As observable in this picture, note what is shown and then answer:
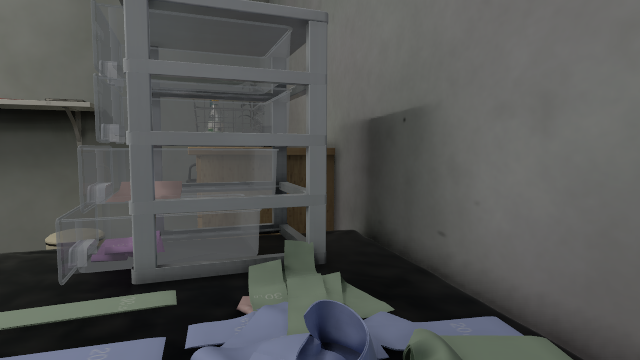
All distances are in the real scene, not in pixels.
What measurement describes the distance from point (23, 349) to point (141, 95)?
328mm

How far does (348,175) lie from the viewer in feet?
3.40

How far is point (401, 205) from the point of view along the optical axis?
0.76m

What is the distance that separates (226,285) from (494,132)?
17.08 inches

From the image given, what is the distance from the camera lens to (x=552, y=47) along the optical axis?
0.42 m

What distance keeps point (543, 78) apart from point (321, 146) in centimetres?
32.6

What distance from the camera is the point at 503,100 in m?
0.49

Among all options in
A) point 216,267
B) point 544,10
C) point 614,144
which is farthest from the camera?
point 216,267

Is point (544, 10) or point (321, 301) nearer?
point (321, 301)

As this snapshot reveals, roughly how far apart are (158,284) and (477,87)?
21.41 inches

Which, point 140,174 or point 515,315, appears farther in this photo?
point 140,174

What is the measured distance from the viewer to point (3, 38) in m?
1.86

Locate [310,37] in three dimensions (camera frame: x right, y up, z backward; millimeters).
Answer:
(-15, 230, -602)

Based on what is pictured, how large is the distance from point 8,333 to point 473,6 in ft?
2.33

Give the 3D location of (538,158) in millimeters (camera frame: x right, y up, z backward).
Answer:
(259, 25, -442)

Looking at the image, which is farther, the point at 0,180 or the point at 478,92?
the point at 0,180

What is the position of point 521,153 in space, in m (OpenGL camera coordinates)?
(0.251, 0.033, -0.466)

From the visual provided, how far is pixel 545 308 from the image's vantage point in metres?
0.44

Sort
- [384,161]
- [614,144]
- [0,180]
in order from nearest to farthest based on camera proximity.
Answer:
[614,144], [384,161], [0,180]

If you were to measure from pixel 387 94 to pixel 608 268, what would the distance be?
0.53 m

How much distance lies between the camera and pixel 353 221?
1006 millimetres

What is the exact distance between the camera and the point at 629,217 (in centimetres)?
34.8

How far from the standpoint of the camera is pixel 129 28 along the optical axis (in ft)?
1.68
